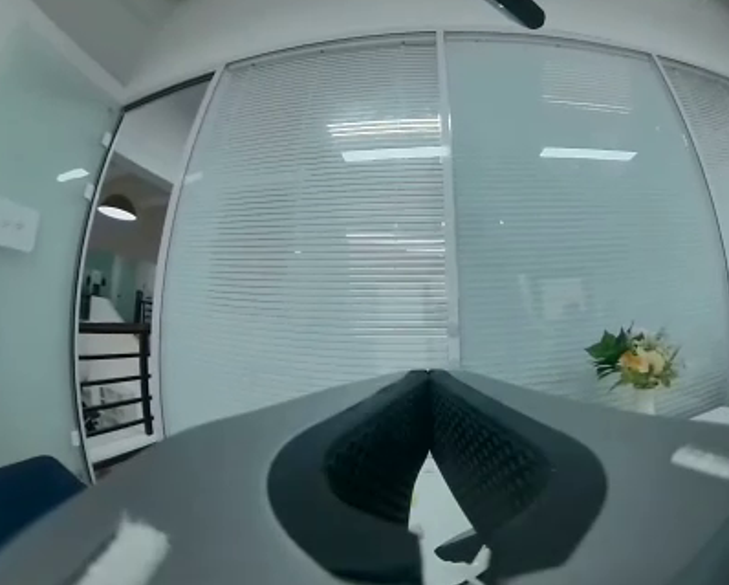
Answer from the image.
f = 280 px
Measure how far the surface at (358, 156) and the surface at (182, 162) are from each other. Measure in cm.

That's roughly 83.9 centimetres.

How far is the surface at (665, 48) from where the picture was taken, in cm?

Its depth is about 48.2 centimetres.

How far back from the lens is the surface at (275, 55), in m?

Estimated at 1.045 metres.

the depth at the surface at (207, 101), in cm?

Roughly 111.3 centimetres.

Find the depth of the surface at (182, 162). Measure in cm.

I'd estimate 110.3 centimetres.

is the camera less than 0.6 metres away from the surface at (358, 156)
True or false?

False.

